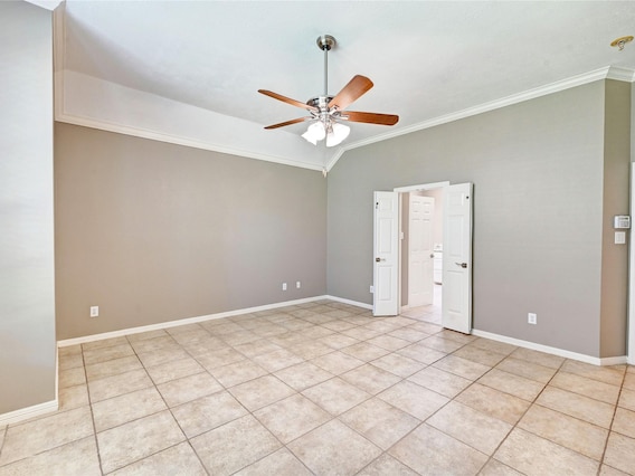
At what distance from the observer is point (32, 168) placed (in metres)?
2.23

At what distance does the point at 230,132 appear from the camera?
4666mm

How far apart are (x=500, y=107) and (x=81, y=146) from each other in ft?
17.2

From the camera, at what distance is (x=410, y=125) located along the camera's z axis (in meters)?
4.70

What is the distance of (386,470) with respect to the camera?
1.74 meters

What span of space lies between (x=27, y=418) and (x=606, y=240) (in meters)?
5.42

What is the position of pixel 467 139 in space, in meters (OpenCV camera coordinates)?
(2.09, -1.38, 4.10)

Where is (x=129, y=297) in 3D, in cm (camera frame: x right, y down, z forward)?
(-251, 80, 401)

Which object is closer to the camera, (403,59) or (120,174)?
(403,59)

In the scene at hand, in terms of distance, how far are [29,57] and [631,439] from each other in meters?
5.03

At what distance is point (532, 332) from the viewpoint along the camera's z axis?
355 centimetres

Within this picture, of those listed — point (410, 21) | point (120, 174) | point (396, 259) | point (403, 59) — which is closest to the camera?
point (410, 21)

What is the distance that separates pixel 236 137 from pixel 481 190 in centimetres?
372

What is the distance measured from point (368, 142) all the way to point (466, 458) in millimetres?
4748

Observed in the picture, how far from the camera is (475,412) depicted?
90.5 inches

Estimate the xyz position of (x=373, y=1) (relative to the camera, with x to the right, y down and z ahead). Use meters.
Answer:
(0.43, -1.78, 2.23)

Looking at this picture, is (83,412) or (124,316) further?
(124,316)

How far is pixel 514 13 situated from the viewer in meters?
2.31

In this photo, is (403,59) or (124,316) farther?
(124,316)

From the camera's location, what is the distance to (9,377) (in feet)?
7.20

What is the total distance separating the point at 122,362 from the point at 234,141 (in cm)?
336

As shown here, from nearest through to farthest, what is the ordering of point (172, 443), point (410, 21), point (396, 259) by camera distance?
point (172, 443) → point (410, 21) → point (396, 259)

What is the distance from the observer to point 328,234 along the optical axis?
619 cm
